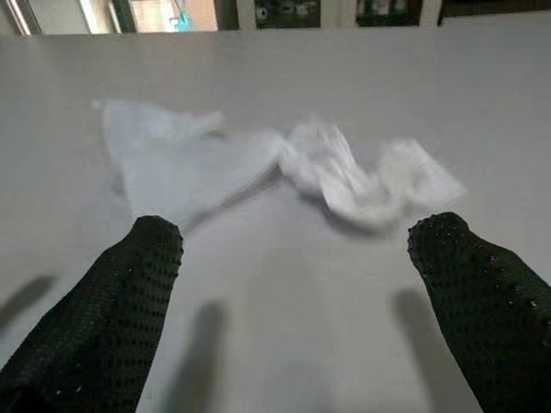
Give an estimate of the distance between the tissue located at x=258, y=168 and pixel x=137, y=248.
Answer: The distance separating the tissue located at x=258, y=168 and pixel x=137, y=248 is roughly 11.3 cm.
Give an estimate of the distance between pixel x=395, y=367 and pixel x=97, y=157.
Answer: The distance separating pixel x=395, y=367 and pixel x=97, y=157 is roughly 21.3 cm.
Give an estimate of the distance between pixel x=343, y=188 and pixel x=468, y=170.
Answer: The distance separating pixel x=343, y=188 and pixel x=468, y=170 is roughly 7.4 cm.
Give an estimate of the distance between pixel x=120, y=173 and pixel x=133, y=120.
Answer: The distance separating pixel x=120, y=173 and pixel x=133, y=120 is roughly 3.9 cm.
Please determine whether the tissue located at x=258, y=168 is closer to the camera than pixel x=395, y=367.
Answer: no
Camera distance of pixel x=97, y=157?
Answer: Pixel x=97, y=157 sits 23.1 cm from the camera.
